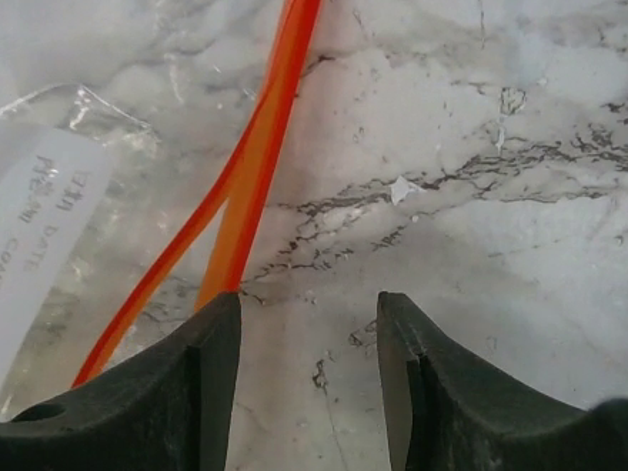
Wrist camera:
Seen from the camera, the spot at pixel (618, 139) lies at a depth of 16.1 centimetres.
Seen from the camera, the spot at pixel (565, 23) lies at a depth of 16.6 centimetres.
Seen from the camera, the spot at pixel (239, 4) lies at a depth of 19.8 centimetres.
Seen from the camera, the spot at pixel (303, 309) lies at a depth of 18.7 centimetres.
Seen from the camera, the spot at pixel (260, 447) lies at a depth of 19.0 centimetres.
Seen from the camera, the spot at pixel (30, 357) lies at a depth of 21.8 centimetres.
